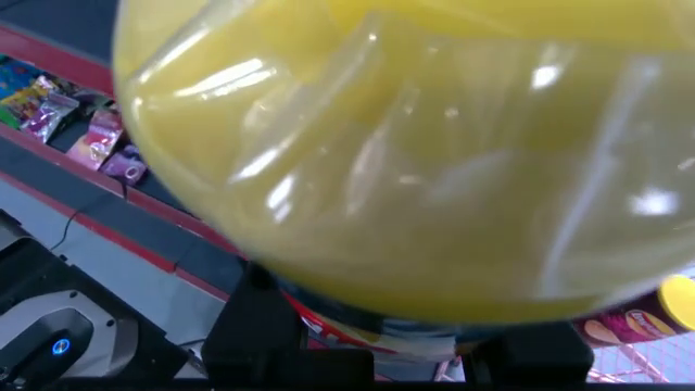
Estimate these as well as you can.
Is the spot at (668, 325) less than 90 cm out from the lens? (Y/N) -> Y
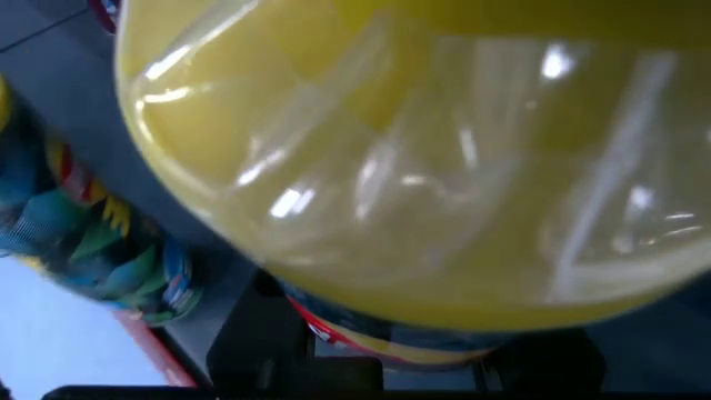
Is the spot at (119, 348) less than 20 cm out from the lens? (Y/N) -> N
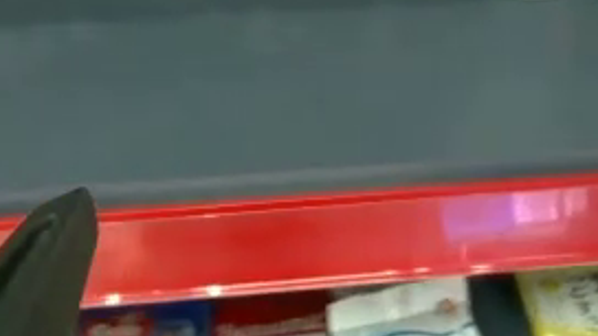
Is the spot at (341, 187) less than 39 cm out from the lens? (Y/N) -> Y
